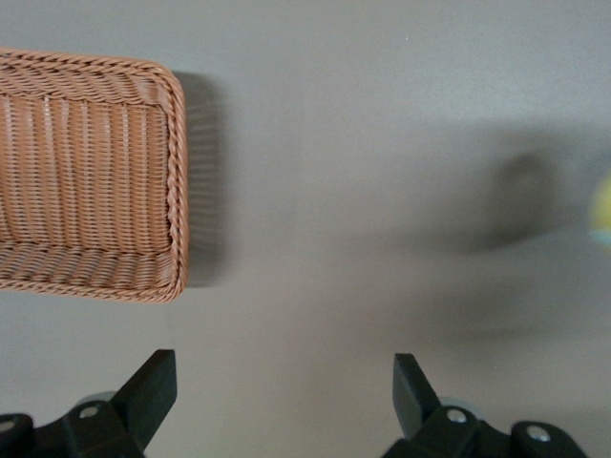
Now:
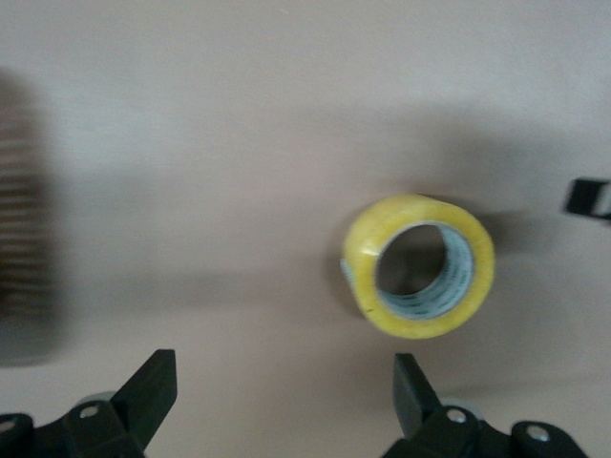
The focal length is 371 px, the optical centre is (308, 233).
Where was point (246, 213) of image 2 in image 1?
[364, 183]
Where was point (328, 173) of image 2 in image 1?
[426, 156]
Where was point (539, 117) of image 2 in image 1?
[591, 119]
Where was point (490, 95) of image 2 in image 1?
[553, 101]
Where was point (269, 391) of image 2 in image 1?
[367, 318]
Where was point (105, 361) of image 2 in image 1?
[250, 288]
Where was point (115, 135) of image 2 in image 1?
[277, 123]
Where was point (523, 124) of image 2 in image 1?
[577, 124]
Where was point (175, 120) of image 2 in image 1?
[319, 114]
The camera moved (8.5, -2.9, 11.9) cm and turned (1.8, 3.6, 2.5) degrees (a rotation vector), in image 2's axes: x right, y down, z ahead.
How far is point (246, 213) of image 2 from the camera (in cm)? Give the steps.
Same point in image 1: (364, 183)
Lens distortion: small
Corrected for the turn = (364, 183) rotated by (-1.8, -3.6, -2.5) degrees = (338, 193)
Parallax in x = 338 - 246 = 92 px
Pixels from centre = 338 - 308 = 30 px
Depth = (focal length * move right - pixels from centre * move ahead) / parallax = (371 * 8.5 - 30 * 11.9) / 92 = (3153.5 - 357) / 92 = 2796.5 / 92 = 30.4 cm
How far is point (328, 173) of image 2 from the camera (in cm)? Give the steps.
Same point in image 1: (426, 156)
Lens distortion: small
Corrected for the turn = (426, 156) rotated by (-1.8, -3.6, -2.5) degrees = (397, 165)
Parallax in x = 397 - 328 = 69 px
Pixels from centre = 397 - 308 = 89 px
Depth = (focal length * move right - pixels from centre * move ahead) / parallax = (371 * 8.5 - 89 * 11.9) / 69 = (3153.5 - 1059.1) / 69 = 2094.4 / 69 = 30.4 cm
